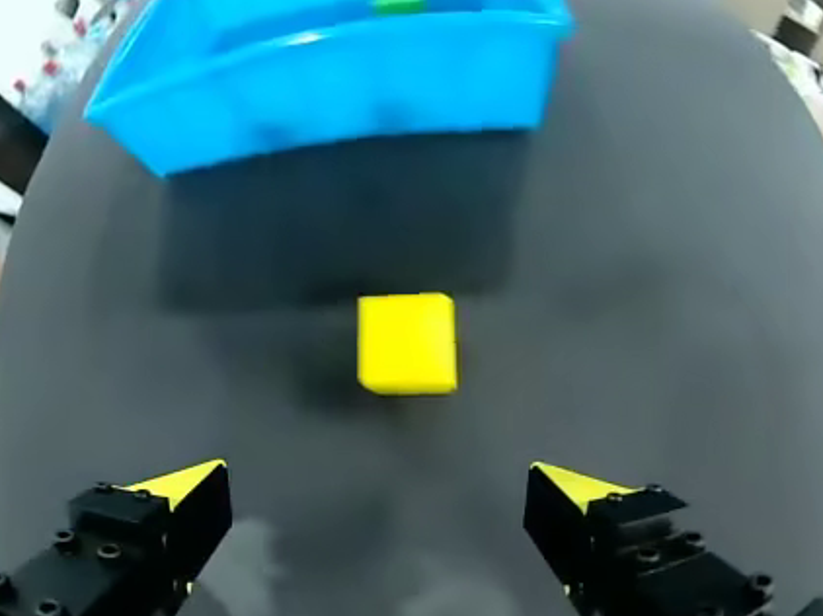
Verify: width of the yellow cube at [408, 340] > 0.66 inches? yep
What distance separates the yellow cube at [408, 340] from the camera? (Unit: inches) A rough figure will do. 5 inches
